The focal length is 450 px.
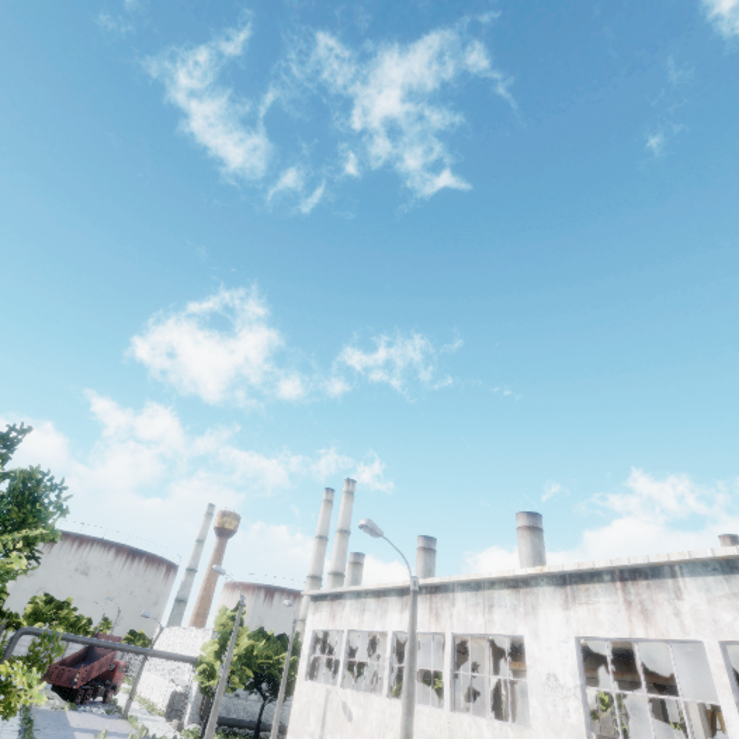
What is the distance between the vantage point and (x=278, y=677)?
39032 millimetres

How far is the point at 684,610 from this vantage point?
43.1 feet

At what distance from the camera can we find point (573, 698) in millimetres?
14478

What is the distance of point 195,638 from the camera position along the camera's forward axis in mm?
48173

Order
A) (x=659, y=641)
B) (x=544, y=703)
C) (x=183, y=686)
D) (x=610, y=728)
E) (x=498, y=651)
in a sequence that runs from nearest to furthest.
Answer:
(x=659, y=641) < (x=544, y=703) < (x=498, y=651) < (x=610, y=728) < (x=183, y=686)

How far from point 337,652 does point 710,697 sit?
35.7 meters

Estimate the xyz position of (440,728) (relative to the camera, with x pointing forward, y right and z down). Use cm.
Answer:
(1784, 262, 1389)

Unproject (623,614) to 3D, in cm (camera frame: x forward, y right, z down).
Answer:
(1433, 757, 747)

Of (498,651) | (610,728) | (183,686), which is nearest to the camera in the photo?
(498,651)

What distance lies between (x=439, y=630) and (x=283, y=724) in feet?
122

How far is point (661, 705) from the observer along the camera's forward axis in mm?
25571

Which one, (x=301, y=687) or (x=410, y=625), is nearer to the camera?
(x=410, y=625)

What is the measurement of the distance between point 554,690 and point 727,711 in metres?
4.81

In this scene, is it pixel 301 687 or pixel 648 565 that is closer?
pixel 648 565

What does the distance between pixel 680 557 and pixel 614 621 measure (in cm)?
295

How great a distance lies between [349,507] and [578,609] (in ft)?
198

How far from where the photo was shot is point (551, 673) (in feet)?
50.3

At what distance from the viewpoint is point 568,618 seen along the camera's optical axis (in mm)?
15607

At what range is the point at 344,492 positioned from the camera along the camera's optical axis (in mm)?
74378

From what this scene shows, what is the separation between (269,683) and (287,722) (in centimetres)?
876

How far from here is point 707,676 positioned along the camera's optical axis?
27.0 metres

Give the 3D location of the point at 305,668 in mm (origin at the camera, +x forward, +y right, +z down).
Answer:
(26931, -3957, 17883)

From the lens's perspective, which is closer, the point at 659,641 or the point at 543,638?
the point at 659,641
